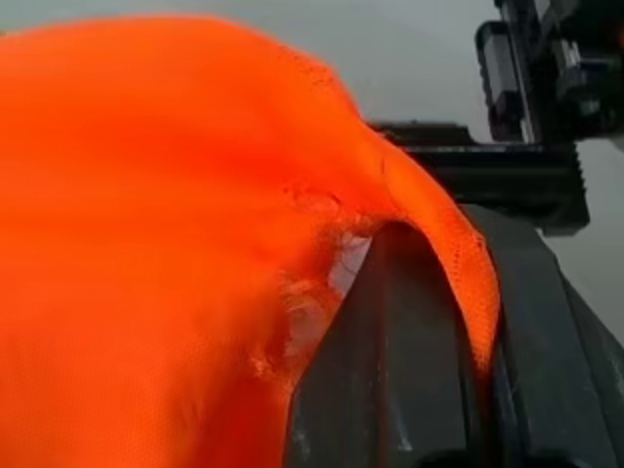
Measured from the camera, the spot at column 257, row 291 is 3.9 inches away.
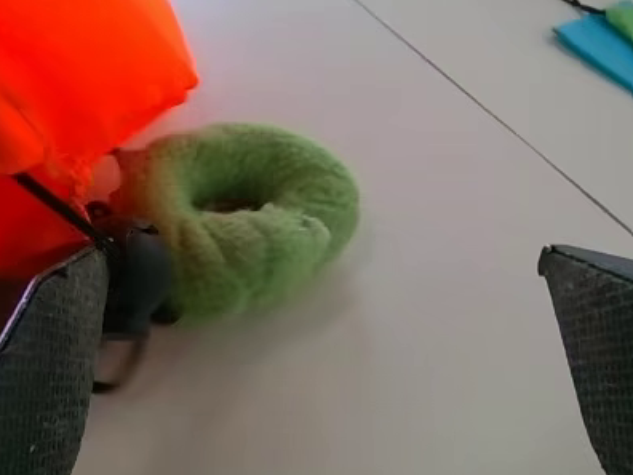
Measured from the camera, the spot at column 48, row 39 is 4.1 inches away.
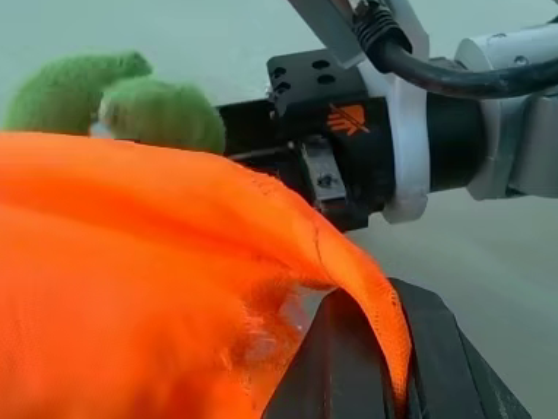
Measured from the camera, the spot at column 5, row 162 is 5.4 inches away.
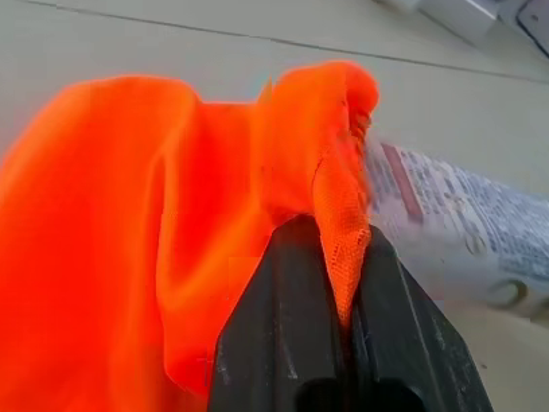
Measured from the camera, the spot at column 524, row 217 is 5.9 inches away.
